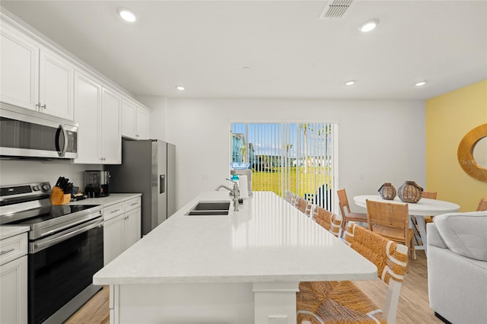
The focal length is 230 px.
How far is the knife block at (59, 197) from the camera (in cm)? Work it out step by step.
Opposite edges: (50, 195), (71, 195)
Physical size ~ 21.2 cm
Size in the image = 71 - 50 = 21 px
Distance from the camera = focal length * physical size / size in the image = 230 * 21.2 / 21 = 232.2 cm
